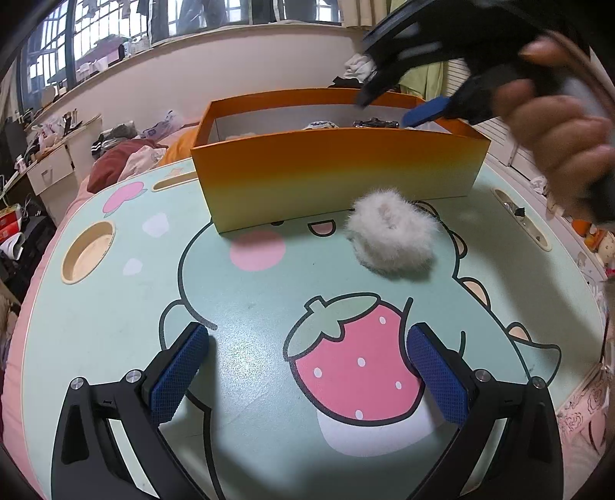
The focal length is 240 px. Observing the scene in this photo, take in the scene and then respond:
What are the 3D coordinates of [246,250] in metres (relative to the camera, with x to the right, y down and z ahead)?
(-0.039, -0.005, 0.151)

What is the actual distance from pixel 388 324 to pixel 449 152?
0.14 metres

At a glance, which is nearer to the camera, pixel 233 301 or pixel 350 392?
pixel 350 392

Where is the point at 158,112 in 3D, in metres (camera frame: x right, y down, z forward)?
(-0.859, -0.851, 0.985)

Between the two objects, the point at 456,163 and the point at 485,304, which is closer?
the point at 485,304

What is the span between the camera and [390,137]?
0.432 ft

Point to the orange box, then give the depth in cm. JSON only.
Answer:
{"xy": [338, 173], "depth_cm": 14.6}

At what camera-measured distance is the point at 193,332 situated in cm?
9.6

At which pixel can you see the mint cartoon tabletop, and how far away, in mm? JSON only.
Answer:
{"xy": [115, 308], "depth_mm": 120}

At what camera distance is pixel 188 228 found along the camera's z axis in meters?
0.17

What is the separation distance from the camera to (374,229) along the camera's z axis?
0.13 m

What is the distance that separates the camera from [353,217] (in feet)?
0.45

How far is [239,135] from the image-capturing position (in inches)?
8.85

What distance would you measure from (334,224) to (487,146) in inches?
6.48

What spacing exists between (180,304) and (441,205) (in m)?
0.22

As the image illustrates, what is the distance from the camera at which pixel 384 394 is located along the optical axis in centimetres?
9.4

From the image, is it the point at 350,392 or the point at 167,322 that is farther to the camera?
the point at 167,322

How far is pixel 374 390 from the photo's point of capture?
0.10 meters

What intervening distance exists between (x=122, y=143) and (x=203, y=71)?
2.068ft

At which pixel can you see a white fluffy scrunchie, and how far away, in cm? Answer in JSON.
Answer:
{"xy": [392, 235], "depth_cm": 12.4}
